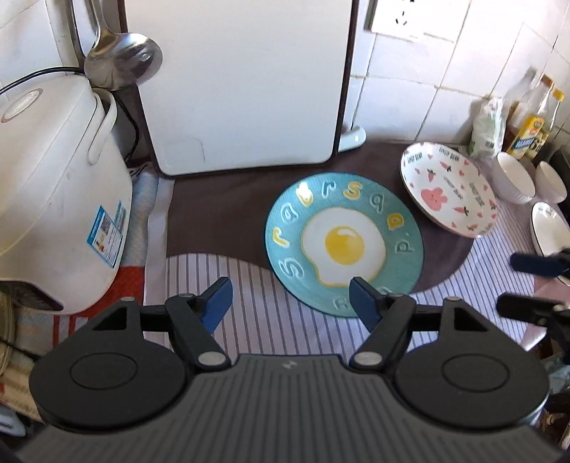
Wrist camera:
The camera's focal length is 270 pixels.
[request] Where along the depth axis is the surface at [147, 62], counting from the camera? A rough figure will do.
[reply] Roughly 229 millimetres.
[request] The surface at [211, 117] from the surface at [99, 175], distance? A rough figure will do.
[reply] The distance is about 159 millimetres.
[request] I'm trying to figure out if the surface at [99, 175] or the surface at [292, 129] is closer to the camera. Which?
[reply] The surface at [99, 175] is in front.
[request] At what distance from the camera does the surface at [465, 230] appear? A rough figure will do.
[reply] Roughly 345 millimetres.
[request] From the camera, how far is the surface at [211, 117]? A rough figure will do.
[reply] I'd say 316 millimetres.
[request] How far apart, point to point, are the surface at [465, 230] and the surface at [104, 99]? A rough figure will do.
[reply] I get 529 millimetres.
